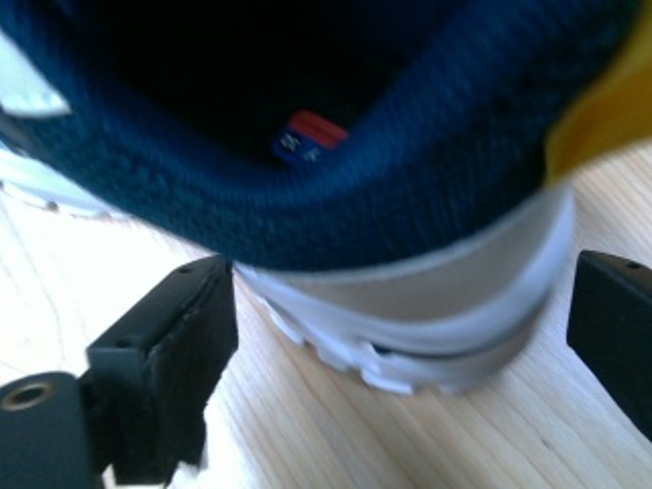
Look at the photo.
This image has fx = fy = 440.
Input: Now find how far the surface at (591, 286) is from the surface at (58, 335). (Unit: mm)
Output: roughly 143 millimeters
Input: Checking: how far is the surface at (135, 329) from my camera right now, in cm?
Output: Looks like 6.6 centimeters.
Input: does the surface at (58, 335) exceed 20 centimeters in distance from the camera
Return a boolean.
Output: false
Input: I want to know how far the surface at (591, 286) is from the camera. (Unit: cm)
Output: 8.2 centimeters, roughly.
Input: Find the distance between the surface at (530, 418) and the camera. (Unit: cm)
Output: The camera is 11.8 centimeters from the surface at (530, 418).
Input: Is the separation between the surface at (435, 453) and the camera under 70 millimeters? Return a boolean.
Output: false
